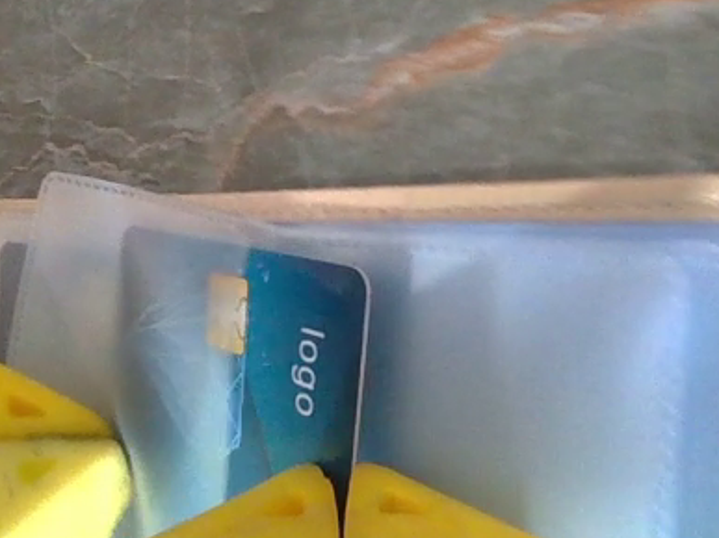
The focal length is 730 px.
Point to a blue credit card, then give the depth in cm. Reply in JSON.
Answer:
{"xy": [296, 375], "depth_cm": 9.7}

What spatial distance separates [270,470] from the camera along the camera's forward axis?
0.100 meters

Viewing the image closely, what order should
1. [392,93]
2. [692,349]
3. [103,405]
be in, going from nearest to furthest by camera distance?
[692,349] → [392,93] → [103,405]

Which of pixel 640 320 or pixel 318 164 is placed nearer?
pixel 640 320

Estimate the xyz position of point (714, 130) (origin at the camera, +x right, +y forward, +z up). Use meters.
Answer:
(0.039, 0.079, 0.015)

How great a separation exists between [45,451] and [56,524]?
1.0cm

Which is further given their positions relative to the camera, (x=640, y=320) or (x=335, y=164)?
(x=335, y=164)

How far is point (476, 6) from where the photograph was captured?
93 millimetres

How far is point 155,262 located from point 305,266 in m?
0.033

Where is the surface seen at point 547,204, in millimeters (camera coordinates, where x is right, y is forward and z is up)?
(23, 89, 8)

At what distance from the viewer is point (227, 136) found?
117 mm

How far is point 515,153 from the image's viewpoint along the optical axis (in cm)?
9.1

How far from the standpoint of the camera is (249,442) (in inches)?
4.03

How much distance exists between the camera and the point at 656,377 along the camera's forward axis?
0.250ft

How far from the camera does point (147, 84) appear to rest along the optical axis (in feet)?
0.413

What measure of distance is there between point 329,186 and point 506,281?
1.29 inches

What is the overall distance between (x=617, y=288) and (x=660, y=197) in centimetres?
1.2

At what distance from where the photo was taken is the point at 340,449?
0.302 ft
